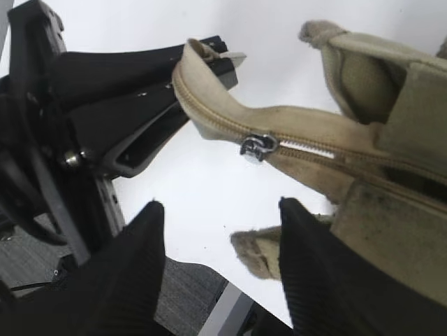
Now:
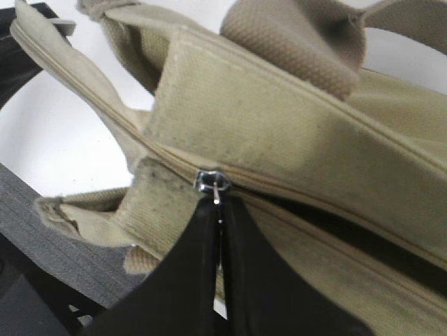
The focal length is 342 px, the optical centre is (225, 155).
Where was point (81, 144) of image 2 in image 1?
[177, 174]
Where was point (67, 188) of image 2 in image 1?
hidden
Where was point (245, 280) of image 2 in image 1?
on the gripper
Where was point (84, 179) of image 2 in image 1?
[178, 209]
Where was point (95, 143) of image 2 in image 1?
[192, 172]
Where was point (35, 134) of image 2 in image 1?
hidden
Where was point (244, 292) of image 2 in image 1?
on the gripper
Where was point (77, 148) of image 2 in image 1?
[173, 178]
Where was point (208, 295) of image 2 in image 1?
on the gripper
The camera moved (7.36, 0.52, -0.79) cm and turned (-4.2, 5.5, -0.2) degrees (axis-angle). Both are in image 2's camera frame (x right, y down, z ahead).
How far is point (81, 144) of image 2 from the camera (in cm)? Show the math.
Same point in image 1: (177, 174)
Lens distortion: small
Corrected for the turn = (177, 174) rotated by (4.2, -5.5, 0.2) degrees = (143, 149)
Disparity in x = 143 - 81 = 62 px
Pixels from centre = 143 - 225 = -82 px
Depth = (focal length · move right - pixels from centre · move ahead) / disparity = (342 · 7.36 - (-82) · (-0.79)) / 62 = (2517.12 - 64.78) / 62 = 2452.34 / 62 = 39.6 cm
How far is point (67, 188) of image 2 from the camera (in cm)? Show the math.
Same point in image 1: hidden, so can't triangulate
Depth by eye ≈ 42.8 cm
